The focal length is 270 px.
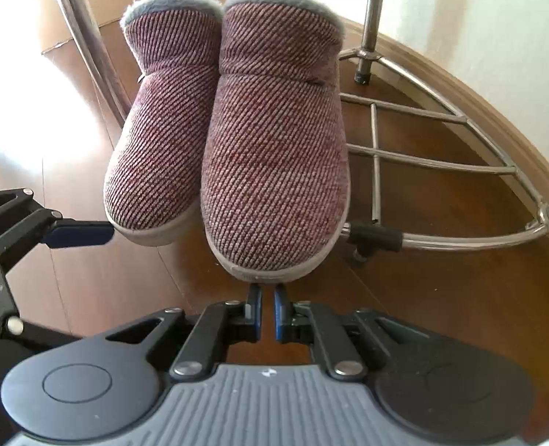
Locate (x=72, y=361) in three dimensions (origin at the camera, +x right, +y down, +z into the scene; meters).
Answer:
(-0.053, 0.036, 0.050)

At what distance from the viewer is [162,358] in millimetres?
66

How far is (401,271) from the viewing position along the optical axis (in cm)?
22.8

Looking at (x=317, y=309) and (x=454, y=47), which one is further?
(x=454, y=47)

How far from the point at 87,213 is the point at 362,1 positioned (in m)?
0.552

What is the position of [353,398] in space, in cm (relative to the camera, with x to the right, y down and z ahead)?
(1.7, 3.8, 4.8)

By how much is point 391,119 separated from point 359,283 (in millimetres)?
236

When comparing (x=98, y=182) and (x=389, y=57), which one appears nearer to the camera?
(x=98, y=182)

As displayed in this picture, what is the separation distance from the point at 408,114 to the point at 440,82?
92 mm

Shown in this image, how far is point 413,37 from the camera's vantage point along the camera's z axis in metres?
0.322

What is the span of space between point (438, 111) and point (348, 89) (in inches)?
5.70

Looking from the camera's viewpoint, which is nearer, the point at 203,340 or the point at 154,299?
the point at 203,340

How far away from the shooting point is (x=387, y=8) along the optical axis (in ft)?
1.056

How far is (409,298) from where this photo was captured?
0.704 ft

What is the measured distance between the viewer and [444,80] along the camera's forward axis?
31.8 cm

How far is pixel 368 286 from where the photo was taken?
8.79 inches

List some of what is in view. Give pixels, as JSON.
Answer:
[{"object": "chrome rack", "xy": [441, 163]}]

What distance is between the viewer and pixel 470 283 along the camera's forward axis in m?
0.215
